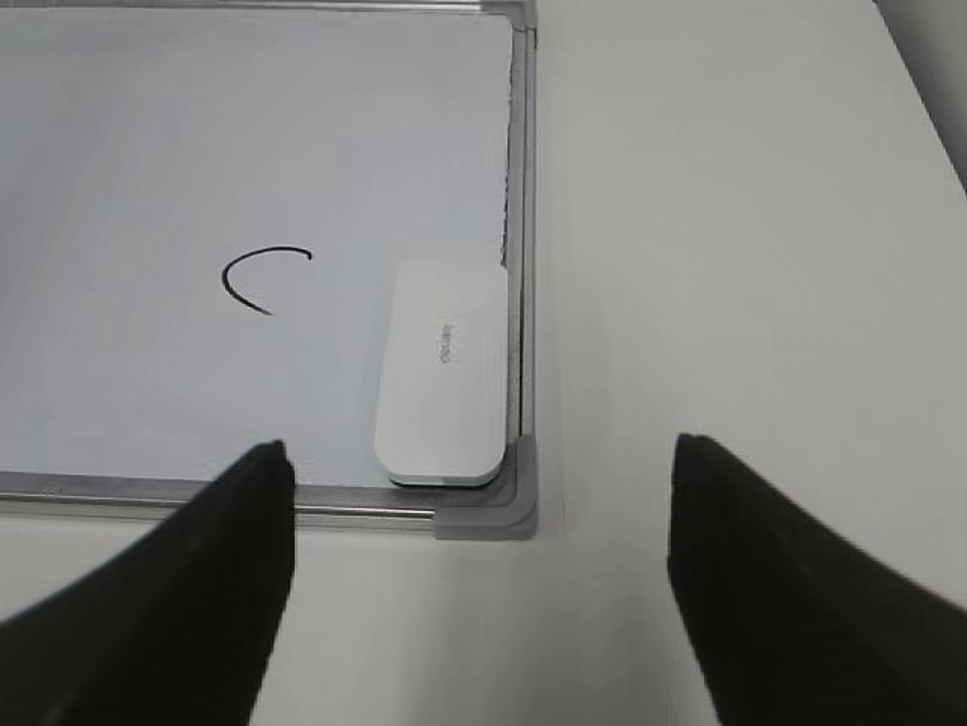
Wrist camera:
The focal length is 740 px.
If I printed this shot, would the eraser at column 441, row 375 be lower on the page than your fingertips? no
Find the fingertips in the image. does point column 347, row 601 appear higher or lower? lower
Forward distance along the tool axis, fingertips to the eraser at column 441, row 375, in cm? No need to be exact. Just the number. 24
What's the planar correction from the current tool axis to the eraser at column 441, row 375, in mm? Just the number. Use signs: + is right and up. (-15, -104)
